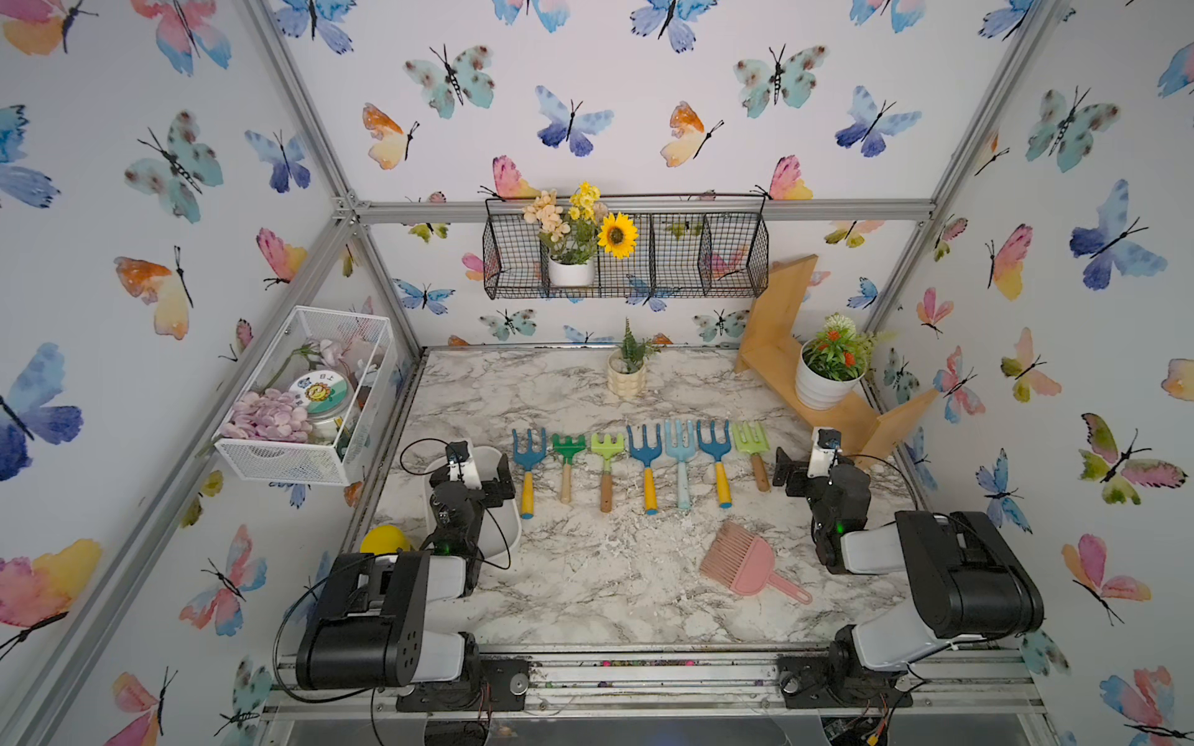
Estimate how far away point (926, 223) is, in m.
0.96
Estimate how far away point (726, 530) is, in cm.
91.4
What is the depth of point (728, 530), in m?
0.92
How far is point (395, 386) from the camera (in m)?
1.20
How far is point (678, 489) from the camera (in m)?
0.96
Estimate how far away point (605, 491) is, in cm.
96.6
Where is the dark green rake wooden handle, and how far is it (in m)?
(568, 447), 1.031 m
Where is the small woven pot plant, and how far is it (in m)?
(626, 367), 1.122 m
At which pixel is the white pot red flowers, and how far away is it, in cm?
(833, 361), 89.7 cm
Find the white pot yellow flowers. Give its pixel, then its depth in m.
(573, 233), 0.882 m
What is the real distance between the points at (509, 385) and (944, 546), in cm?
92.3
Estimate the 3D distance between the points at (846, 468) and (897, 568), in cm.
19.2
